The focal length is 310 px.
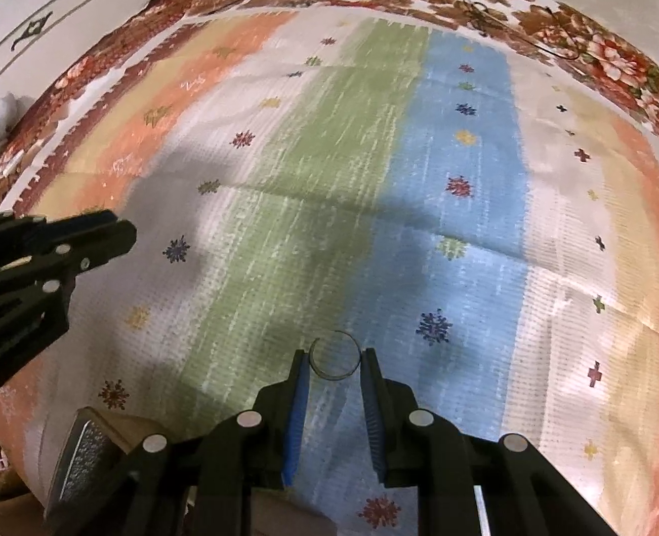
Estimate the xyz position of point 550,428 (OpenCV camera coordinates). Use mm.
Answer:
(146, 103, 145)

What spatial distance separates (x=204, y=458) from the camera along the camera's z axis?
0.06 meters

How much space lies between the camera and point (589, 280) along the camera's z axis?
188 millimetres

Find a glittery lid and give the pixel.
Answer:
(84, 457)

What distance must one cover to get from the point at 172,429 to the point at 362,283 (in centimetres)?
15.8

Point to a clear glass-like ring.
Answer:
(322,369)

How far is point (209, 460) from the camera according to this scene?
2.36 inches

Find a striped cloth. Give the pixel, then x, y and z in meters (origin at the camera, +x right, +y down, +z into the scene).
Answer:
(463, 170), at (0.111, -0.082, 0.234)

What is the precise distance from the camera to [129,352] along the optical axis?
18.0 centimetres

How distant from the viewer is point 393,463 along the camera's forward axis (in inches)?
2.47

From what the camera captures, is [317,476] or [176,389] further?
[176,389]

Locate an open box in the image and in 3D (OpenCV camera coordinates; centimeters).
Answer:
[324, 530], at (-0.3, 13.5, 11.9)

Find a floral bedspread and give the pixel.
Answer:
(605, 54)

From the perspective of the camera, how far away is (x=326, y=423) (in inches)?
6.40

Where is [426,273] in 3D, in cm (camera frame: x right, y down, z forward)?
(6.4, 0.3, 19.8)

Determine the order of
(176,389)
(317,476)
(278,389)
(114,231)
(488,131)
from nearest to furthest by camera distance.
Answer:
(278,389) → (114,231) → (317,476) → (176,389) → (488,131)

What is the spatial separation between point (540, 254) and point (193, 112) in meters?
0.36

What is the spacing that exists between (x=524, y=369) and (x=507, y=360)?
0.01m

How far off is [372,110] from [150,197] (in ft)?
0.72

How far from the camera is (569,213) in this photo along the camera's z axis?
0.21m

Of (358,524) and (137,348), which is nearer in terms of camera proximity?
(358,524)

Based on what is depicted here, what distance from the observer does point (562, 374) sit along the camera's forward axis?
161 millimetres
